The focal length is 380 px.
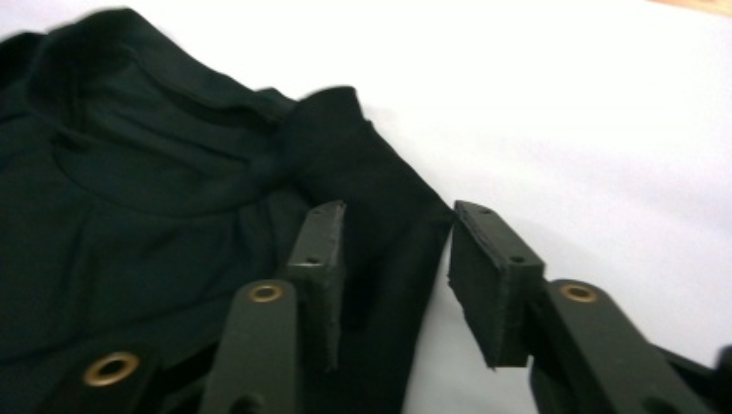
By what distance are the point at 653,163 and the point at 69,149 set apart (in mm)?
226

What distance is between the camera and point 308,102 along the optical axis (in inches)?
4.85

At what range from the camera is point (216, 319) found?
0.097m

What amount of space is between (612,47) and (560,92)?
46 millimetres

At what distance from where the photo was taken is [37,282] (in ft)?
0.388

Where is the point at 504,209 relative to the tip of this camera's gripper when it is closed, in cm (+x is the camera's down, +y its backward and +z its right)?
(-0.6, -2.3, 4.2)

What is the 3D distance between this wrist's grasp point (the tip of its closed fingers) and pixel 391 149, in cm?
2.5

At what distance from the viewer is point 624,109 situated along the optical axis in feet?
0.525

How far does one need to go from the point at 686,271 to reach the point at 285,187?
13.4 centimetres

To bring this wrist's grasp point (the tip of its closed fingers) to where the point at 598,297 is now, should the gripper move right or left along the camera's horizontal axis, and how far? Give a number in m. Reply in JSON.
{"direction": "right", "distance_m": 0.031}

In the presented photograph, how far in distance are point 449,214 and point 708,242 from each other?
0.096 meters

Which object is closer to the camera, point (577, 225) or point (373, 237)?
point (373, 237)

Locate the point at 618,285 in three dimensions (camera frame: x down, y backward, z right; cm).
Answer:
(2.5, -12.0, 8.2)

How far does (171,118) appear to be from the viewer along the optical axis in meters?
0.157

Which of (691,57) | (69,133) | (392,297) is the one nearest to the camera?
(392,297)

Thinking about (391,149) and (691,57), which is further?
(691,57)

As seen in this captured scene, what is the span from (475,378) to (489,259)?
0.171 ft

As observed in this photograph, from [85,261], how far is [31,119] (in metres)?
0.079

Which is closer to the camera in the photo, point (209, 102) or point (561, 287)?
point (561, 287)

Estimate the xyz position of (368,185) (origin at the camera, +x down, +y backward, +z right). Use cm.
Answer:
(-0.6, -10.7, 0.1)

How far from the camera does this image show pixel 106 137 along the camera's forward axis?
14.9 cm

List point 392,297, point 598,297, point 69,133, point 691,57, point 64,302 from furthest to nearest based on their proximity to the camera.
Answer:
point 691,57 > point 69,133 > point 64,302 > point 392,297 > point 598,297

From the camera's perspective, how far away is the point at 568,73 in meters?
0.173

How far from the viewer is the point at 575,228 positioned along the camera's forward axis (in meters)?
0.131

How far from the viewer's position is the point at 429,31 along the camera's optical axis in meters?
0.192

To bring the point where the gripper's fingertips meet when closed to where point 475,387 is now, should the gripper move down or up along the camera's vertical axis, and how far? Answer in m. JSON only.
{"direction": "down", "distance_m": 0.045}

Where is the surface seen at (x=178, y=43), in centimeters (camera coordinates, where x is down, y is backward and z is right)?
(-8.4, -19.3, -9.6)
